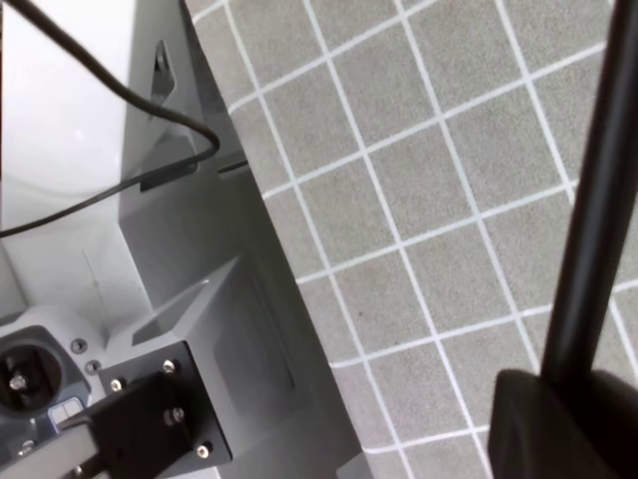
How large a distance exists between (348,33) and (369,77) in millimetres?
17

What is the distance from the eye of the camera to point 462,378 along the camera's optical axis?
23.0 centimetres

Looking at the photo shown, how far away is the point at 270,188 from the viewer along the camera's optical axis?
24.1 centimetres

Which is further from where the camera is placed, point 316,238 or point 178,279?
point 178,279

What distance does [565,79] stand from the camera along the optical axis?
0.633 ft

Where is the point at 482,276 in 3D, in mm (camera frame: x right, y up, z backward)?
(63, -7, -218)

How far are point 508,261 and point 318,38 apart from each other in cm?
10.4

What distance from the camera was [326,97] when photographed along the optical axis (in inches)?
8.80

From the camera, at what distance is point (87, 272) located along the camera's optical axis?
1.265 feet

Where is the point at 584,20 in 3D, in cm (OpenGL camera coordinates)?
(8.5, 7.2, -18.7)

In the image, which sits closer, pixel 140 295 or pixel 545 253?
pixel 545 253

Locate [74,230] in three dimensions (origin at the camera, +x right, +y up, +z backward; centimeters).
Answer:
(-14.6, 1.7, -38.0)

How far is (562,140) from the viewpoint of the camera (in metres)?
0.198

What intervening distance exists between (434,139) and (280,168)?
60 millimetres

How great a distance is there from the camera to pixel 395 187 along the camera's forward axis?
22.2 centimetres

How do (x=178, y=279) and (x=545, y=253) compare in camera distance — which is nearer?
(x=545, y=253)

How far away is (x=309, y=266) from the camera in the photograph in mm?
243

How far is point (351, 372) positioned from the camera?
0.247 m

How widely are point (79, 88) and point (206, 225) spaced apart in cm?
11.9

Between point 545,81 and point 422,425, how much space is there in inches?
5.30

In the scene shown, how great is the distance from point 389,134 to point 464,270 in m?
0.056
